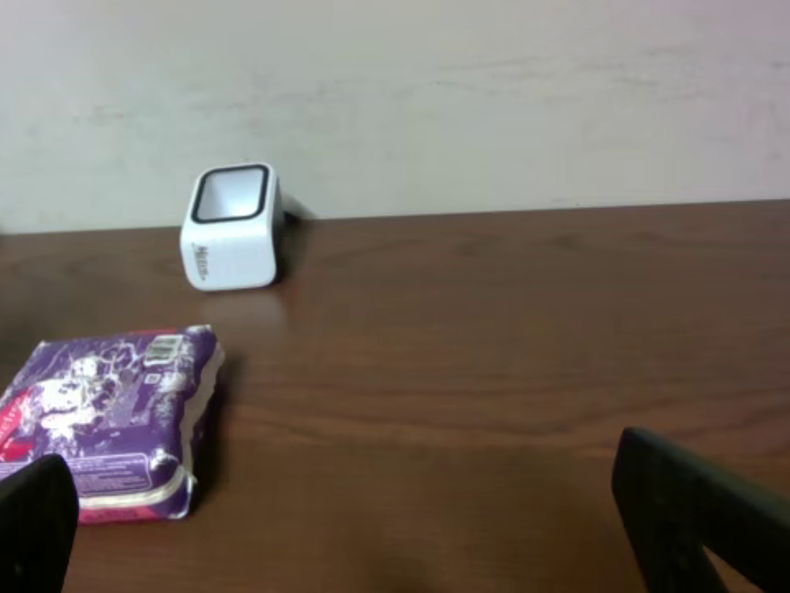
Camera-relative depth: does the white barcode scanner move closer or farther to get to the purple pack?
closer
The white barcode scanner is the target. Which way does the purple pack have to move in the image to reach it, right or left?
right
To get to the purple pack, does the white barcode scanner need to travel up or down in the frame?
down
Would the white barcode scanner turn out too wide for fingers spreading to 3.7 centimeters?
Yes.
